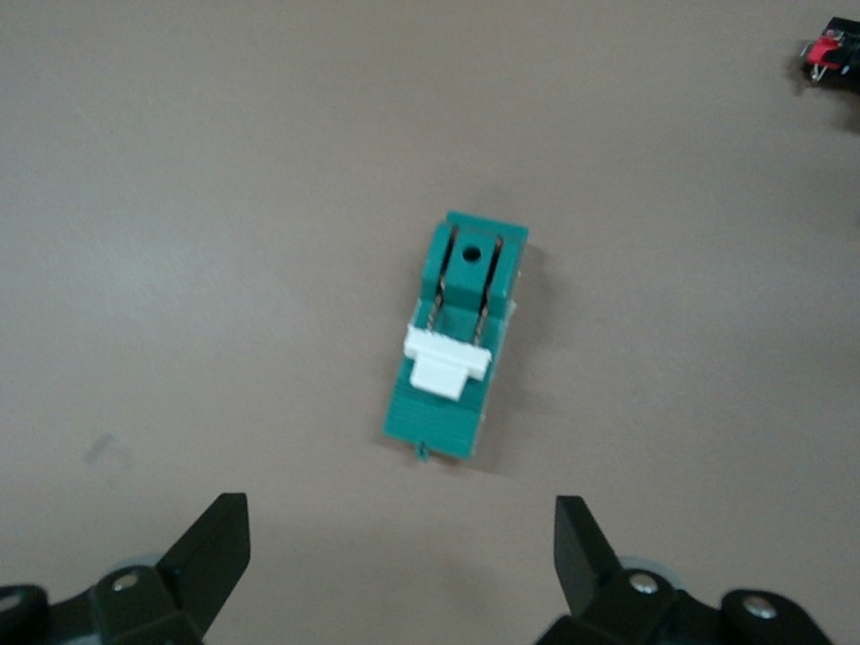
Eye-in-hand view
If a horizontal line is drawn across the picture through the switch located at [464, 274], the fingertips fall below it.
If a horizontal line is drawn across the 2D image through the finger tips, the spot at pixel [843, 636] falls below it.
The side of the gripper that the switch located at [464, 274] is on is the right.
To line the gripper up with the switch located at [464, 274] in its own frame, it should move 0.9 in right and 3.1 in up.
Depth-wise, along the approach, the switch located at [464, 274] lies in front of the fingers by 3.3 in.
